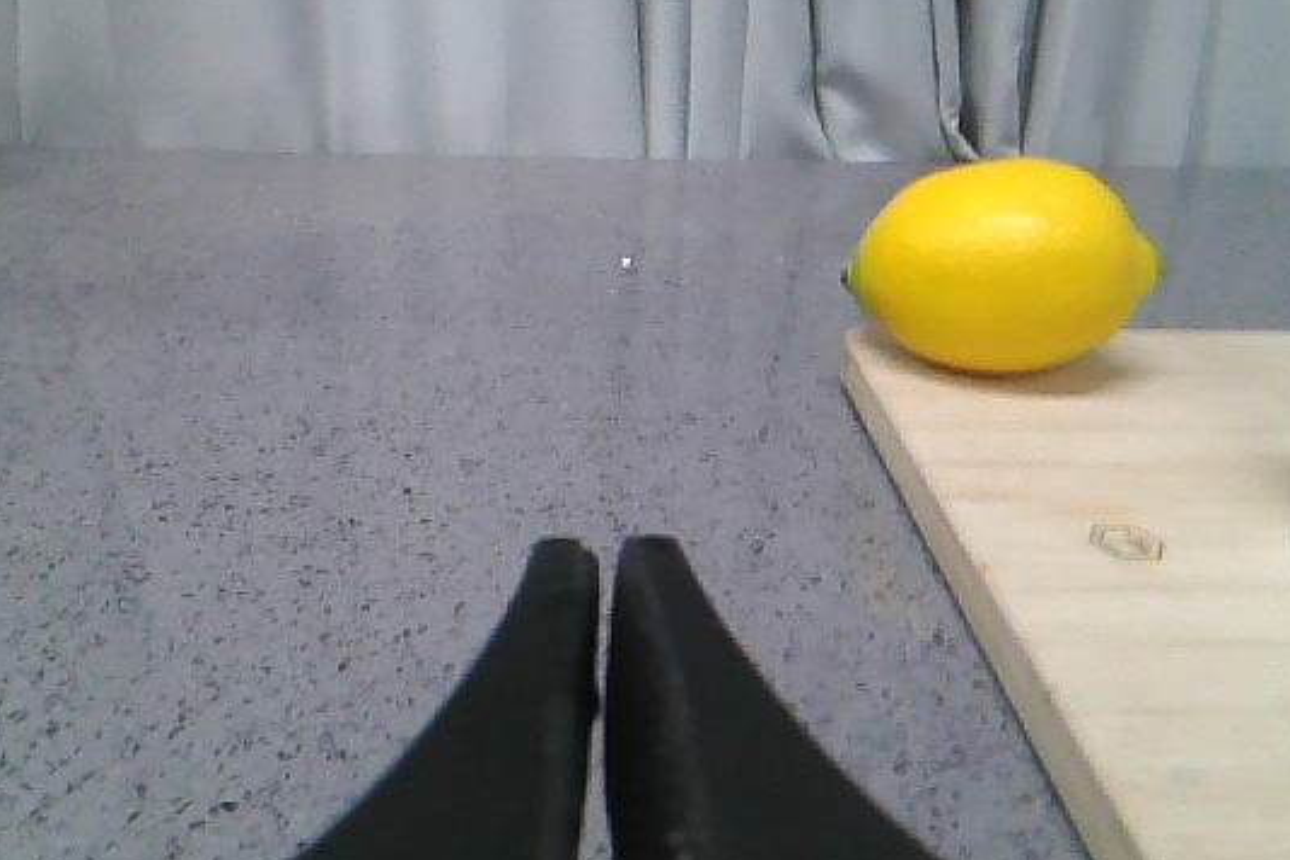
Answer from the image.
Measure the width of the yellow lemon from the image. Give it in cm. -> 7.3
